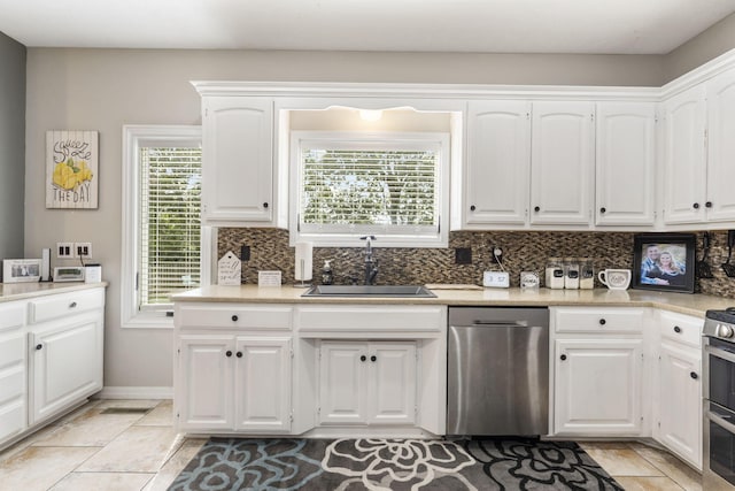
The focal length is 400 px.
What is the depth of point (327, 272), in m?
2.87
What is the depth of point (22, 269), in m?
2.77
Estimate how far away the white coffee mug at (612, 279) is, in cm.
277.9
